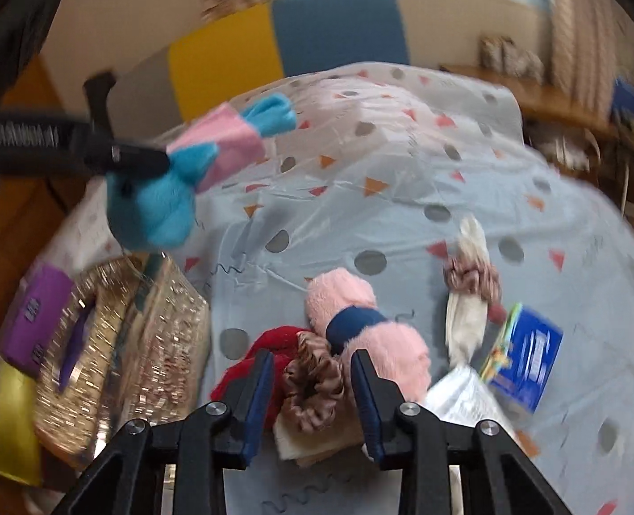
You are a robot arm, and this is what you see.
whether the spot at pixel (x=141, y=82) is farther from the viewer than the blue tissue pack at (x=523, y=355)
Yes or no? yes
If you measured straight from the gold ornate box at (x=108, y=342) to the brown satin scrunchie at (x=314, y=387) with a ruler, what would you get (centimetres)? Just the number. 13.3
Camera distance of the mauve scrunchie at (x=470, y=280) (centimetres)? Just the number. 18.0
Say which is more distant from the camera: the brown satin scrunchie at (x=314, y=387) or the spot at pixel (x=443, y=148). spot at pixel (x=443, y=148)
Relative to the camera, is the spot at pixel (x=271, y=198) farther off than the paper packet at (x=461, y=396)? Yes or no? yes
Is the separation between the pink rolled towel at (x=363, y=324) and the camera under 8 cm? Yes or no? no
